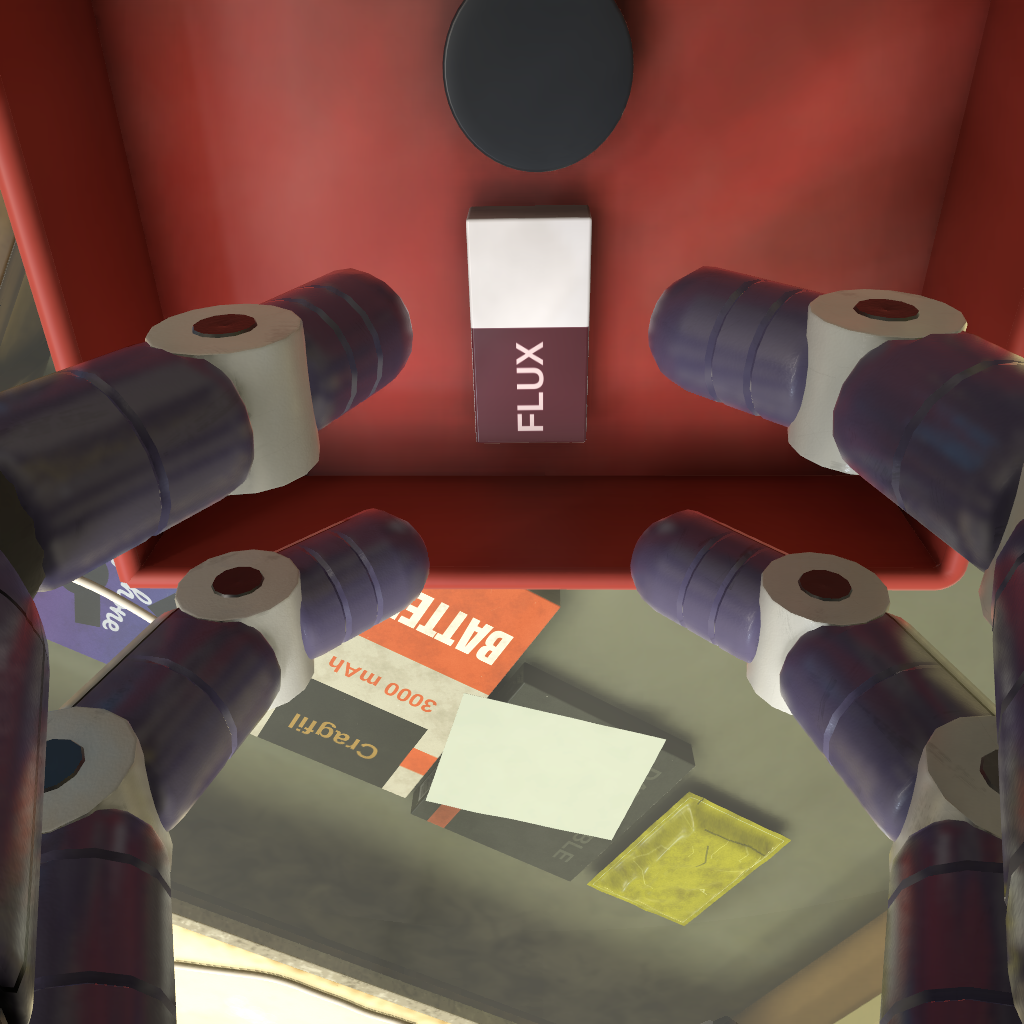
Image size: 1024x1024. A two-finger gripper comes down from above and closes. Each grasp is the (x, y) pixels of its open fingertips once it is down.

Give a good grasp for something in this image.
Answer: [[438, 322], [621, 322]]

